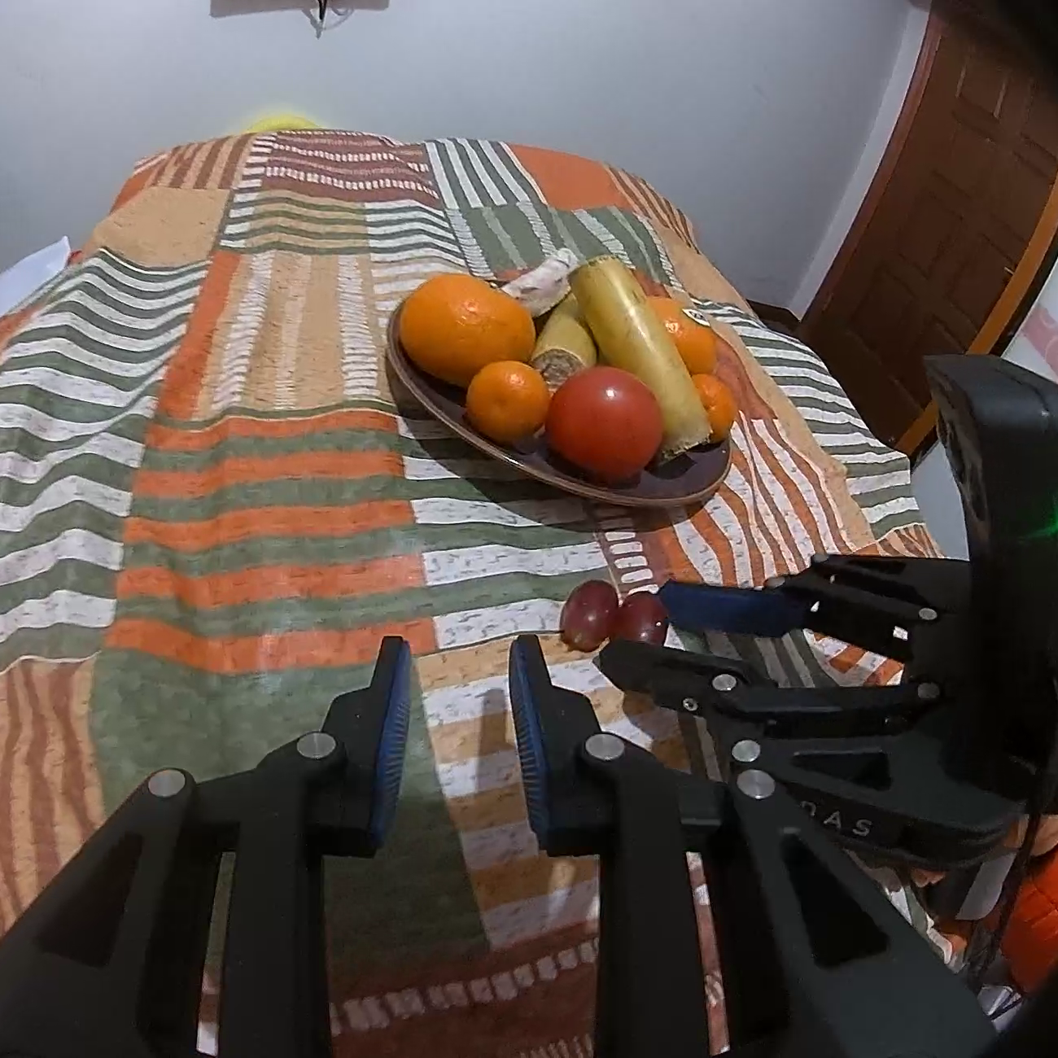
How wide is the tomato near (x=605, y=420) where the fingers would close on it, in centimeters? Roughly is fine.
Approx. 5 centimeters
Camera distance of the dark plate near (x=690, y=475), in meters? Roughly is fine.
Approx. 0.23 meters
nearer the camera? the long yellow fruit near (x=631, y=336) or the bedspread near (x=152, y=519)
The bedspread
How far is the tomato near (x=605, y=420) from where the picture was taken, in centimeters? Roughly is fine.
Approx. 19 centimeters
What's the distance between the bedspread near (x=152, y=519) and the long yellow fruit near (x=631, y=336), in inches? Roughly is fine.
Approx. 9 inches
